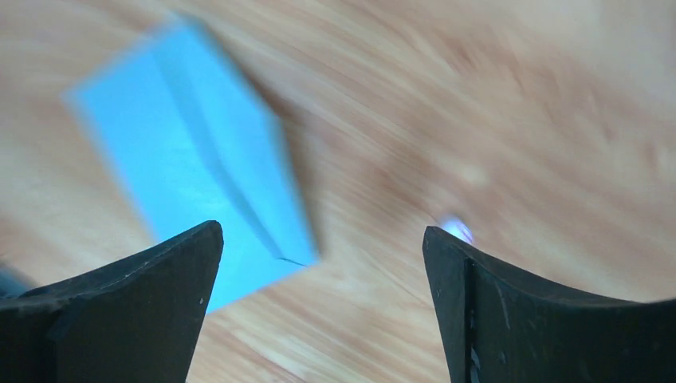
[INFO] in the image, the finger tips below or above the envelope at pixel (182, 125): below
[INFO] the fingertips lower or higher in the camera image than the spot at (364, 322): higher
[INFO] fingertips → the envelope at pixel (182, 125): 18.4 cm
